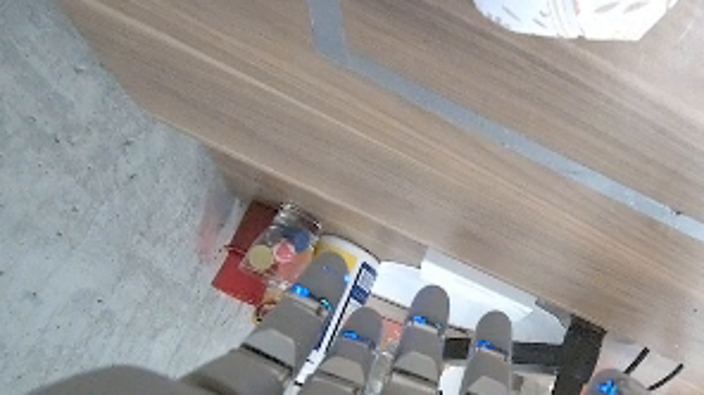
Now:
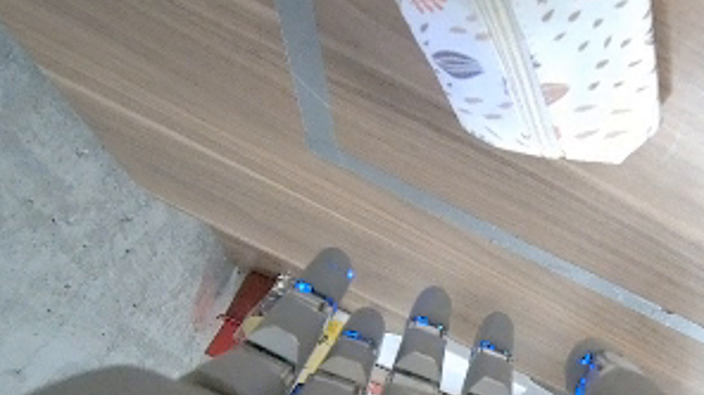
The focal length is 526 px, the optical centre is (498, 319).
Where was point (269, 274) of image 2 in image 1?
[272, 204]
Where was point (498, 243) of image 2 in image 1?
[508, 148]
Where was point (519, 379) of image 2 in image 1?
[525, 301]
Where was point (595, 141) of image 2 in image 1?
[615, 15]
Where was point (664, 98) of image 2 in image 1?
out of view
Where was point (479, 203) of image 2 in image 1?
[491, 102]
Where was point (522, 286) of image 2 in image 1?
[531, 195]
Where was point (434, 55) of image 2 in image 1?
out of view
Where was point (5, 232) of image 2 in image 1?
[11, 149]
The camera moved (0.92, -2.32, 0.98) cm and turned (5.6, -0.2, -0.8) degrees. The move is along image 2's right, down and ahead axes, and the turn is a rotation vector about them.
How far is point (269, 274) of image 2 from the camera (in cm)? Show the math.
Same point in image 1: (272, 204)
Lens distortion: small, but non-square pixels can throw off triangulation
Depth ≈ 79.4 cm
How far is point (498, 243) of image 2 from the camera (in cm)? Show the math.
Same point in image 1: (508, 148)
Lens distortion: small, but non-square pixels can throw off triangulation
Depth ≈ 33.5 cm
